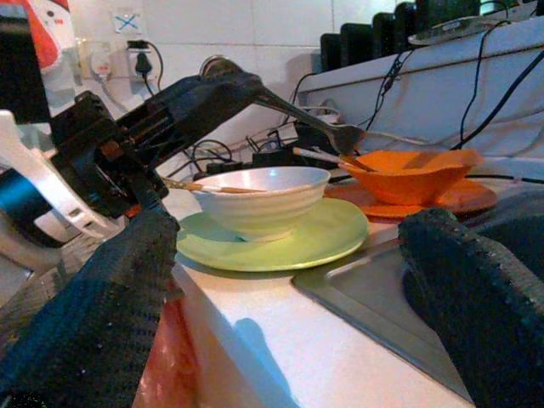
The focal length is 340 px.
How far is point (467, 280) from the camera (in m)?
0.072
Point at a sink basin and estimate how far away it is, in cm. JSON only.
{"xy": [363, 286], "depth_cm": 27.0}
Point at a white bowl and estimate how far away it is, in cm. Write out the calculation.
Location: (267, 216)
Opposite edges: (202, 208), (318, 200)
Size in pixels = sqrt((318 - 202)**2 + (208 - 200)**2) = 116 px
Actual size ~ 11.7 cm
Depth = focal length * actual size / size in pixels = 340 * 11.7 / 116 = 34.3 cm
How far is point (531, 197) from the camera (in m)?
0.446
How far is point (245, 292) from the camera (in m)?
0.283
